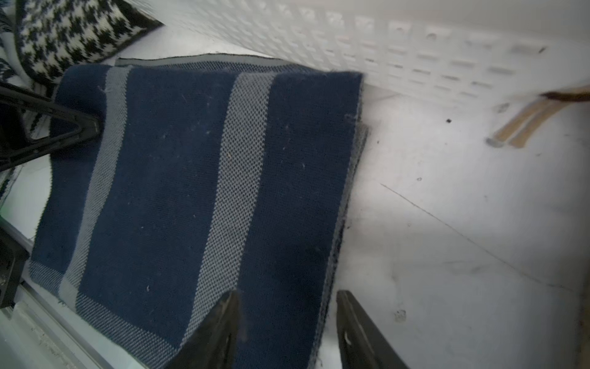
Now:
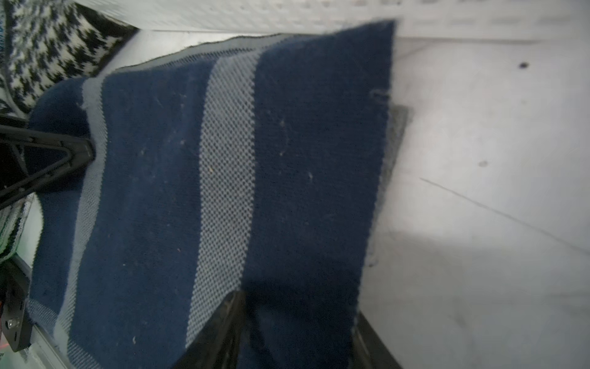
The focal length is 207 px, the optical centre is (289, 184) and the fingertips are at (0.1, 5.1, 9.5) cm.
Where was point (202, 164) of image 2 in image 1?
[222, 150]
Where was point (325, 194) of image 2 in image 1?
[313, 178]
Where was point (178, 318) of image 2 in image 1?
[190, 268]
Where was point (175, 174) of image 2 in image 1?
[198, 156]
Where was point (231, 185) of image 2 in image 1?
[244, 168]
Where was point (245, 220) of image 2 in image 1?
[252, 194]
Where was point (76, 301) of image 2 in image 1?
[88, 260]
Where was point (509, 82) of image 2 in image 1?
[440, 130]
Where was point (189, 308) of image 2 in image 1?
[201, 260]
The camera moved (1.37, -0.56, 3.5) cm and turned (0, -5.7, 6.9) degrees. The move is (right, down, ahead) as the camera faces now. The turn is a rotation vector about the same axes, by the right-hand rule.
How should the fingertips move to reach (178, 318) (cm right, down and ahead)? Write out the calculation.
Same point in image 1: (190, 268)
Lens distortion: small
Corrected for the turn = (190, 268) rotated by (0, 5.7, -6.9) degrees = (224, 274)
Parallax in x = 224 - 178 = 46 px
Pixels from centre = 224 - 289 = -65 px
Depth = (focal length * move right - pixels from centre * move ahead) / parallax = (207 * 1.37 - (-65) * 3.5) / 46 = (283.59 - (-227.5)) / 46 = 511.09 / 46 = 11.1 cm
Right of the camera ~ -6.0 cm
Down from the camera ~ 6.7 cm
From the fingertips = (right, down, depth) - fingertips = (-6.0, 6.7, 11.1) - (0.1, 5.1, 9.5) = (-6.1, 1.6, 1.6) cm
Is that point where the fingertips would close? no
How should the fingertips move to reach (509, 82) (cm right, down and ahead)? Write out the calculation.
Same point in image 1: (440, 130)
Lens distortion: small
Corrected for the turn = (440, 130) rotated by (0, 5.7, -6.9) degrees = (466, 105)
Parallax in x = 466 - 509 = -43 px
Pixels from centre = 466 - 289 = 177 px
Depth = (focal length * move right - pixels from centre * move ahead) / parallax = (207 * 1.37 - 177 * 3.5) / (-43) = (283.59 - 619.5) / (-43) = -335.91 / (-43) = 7.8 cm
Right of the camera ~ 8.4 cm
Down from the camera ~ -3.6 cm
From the fingertips = (right, down, depth) - fingertips = (8.4, -3.6, 7.8) - (0.1, 5.1, 9.5) = (8.3, -8.7, -1.7) cm
Is that point where the fingertips would close? no
